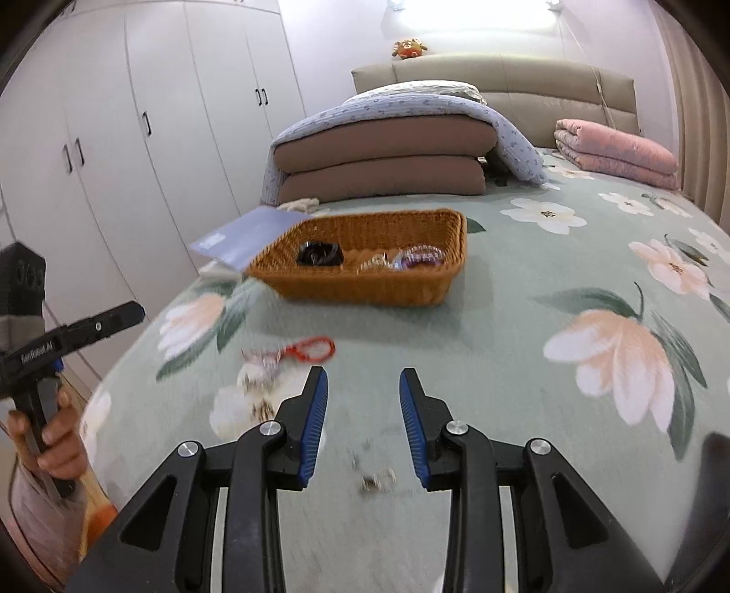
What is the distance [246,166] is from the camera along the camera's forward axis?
4.549 feet

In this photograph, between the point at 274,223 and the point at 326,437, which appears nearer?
the point at 326,437

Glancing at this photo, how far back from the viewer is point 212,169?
1178 mm

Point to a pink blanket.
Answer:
(616,153)

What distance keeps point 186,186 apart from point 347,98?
1298 mm

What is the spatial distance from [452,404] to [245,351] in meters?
0.248

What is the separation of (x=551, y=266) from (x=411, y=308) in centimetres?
22.5

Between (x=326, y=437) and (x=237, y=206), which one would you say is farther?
(x=237, y=206)

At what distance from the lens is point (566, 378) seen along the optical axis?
20.2cm

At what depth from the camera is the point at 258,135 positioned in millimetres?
1421

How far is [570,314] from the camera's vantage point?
259 mm

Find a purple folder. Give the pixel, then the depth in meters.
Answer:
(248,233), 0.566 meters

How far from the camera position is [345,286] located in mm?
325

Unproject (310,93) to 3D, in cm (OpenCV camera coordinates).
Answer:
(-40.3, -159.6, 165.7)

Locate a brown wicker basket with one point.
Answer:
[365, 279]

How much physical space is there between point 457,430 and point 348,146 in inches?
29.51

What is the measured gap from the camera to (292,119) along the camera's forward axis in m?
1.658

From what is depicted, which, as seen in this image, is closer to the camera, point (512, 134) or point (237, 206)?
point (512, 134)

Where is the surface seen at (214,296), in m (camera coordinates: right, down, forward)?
(-0.272, -0.013, 0.462)

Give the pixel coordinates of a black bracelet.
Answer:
(319, 253)

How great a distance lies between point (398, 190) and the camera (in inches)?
27.37
